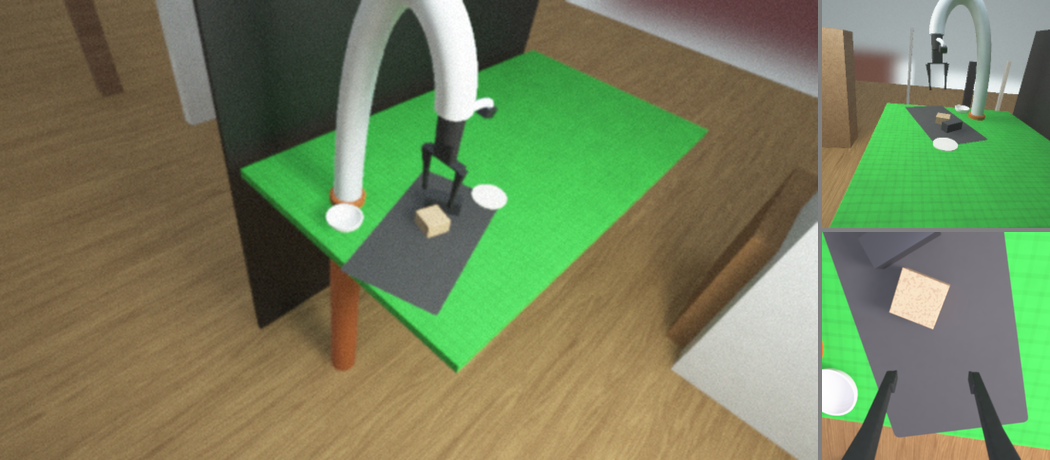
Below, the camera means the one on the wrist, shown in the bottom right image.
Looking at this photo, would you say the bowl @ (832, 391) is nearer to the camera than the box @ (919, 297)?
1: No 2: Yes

1

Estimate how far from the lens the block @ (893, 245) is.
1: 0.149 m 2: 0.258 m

2

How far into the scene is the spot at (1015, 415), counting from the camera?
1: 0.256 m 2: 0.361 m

2

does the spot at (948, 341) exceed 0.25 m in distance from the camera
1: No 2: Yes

2

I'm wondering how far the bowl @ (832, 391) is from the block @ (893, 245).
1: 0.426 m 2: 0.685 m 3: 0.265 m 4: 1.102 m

3

